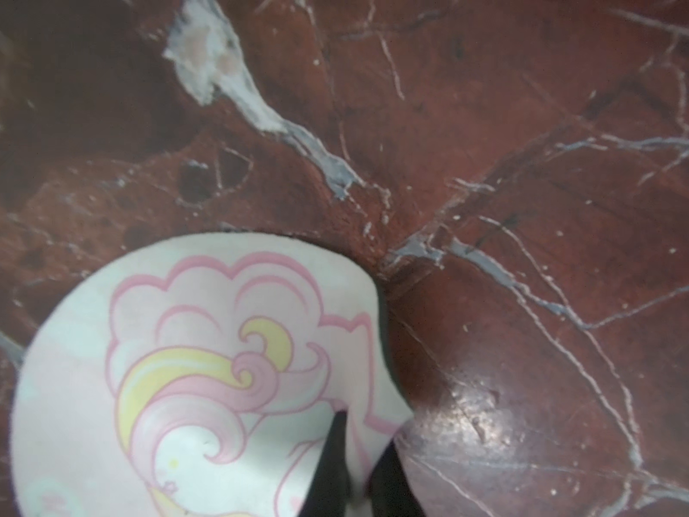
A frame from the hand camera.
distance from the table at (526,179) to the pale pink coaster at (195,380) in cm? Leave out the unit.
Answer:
11.6
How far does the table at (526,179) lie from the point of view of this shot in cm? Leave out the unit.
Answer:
7.9
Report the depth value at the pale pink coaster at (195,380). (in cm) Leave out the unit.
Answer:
9.6
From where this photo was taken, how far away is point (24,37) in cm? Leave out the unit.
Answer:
8.8
